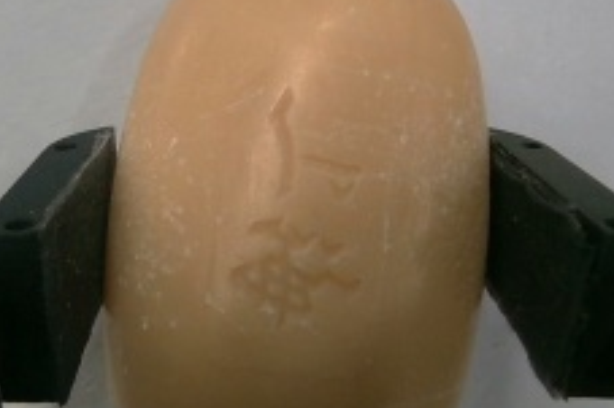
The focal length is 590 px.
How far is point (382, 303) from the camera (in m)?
0.078
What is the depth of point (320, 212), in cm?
7.7
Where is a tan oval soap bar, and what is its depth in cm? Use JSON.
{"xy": [298, 204], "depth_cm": 7.7}
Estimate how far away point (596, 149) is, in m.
0.115
